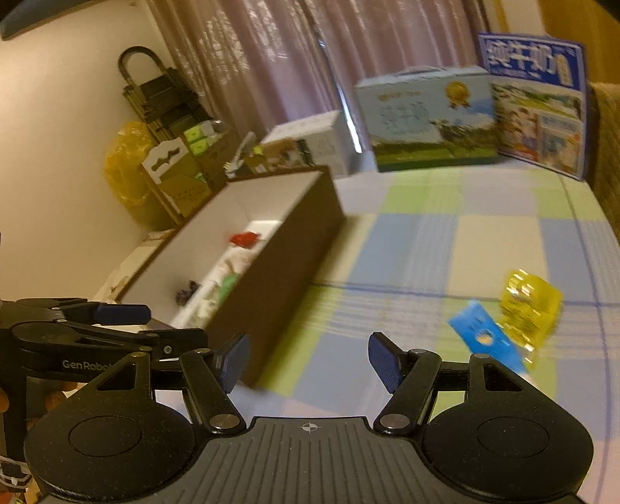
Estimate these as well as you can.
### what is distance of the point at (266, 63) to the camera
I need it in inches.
53.7

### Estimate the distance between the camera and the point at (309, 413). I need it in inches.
11.3

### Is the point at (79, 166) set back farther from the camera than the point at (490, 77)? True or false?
true

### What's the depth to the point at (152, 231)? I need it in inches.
65.1

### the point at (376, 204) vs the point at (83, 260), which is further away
point at (83, 260)

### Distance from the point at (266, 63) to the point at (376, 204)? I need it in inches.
55.3

